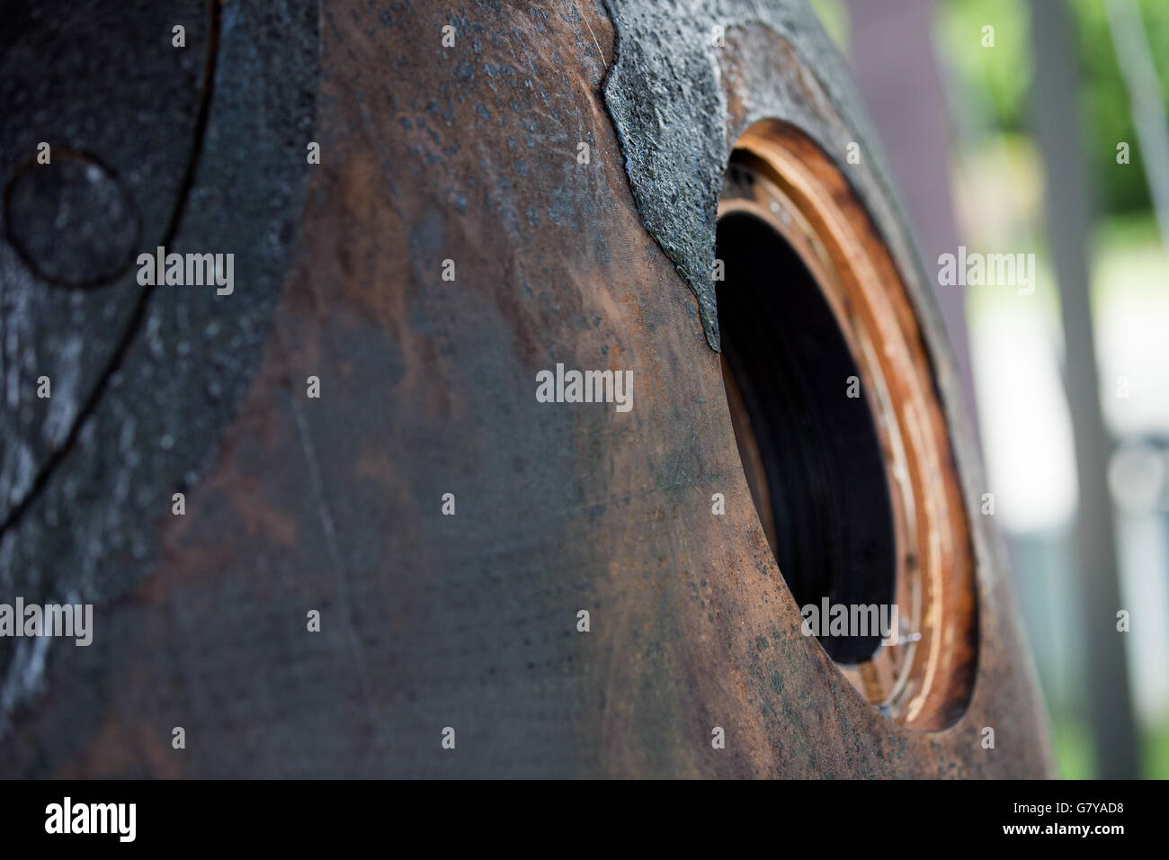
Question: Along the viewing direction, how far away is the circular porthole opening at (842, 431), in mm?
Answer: Roughly 785mm from the viewpoint.

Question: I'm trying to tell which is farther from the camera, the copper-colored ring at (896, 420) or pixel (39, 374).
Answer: That would be the copper-colored ring at (896, 420).

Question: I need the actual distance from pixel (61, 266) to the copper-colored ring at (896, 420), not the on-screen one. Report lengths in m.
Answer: Around 0.42m, point to point.

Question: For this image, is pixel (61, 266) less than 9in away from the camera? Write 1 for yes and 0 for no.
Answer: 0

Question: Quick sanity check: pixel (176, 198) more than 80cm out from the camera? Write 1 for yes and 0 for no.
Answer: 0

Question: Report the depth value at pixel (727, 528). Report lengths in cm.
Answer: The depth is 59cm.

